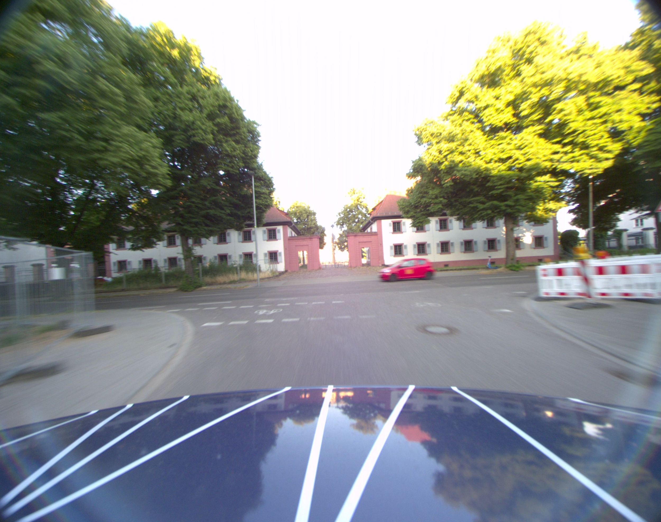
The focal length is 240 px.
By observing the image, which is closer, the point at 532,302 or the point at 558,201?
the point at 532,302

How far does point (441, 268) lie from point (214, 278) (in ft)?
65.6

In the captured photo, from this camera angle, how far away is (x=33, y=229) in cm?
1817

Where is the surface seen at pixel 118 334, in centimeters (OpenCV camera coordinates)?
(-560, 195, 633)

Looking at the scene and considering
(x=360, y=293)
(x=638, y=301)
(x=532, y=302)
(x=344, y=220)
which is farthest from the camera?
(x=344, y=220)

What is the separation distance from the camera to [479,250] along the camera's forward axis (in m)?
31.0

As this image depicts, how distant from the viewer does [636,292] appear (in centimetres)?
821

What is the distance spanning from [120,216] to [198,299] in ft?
52.2

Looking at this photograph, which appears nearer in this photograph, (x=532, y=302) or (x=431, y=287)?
(x=532, y=302)

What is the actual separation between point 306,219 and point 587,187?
38.0 meters

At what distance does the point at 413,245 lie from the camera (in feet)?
101

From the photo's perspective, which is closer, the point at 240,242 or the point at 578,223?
the point at 578,223

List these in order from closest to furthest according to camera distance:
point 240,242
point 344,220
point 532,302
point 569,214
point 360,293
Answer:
point 532,302, point 360,293, point 569,214, point 240,242, point 344,220

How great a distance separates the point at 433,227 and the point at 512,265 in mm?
13606

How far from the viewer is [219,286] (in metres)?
21.5

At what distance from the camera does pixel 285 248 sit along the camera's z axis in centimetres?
3076

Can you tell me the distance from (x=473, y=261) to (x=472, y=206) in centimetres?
1502

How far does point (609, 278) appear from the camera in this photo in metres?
6.49

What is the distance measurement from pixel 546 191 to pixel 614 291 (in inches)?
442

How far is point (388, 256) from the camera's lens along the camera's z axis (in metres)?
30.9

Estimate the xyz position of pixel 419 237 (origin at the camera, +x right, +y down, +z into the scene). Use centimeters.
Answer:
(1146, -304, 3094)

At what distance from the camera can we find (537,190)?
16.9 m

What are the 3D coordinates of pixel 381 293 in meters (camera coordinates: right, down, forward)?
(2.55, 1.61, 11.83)
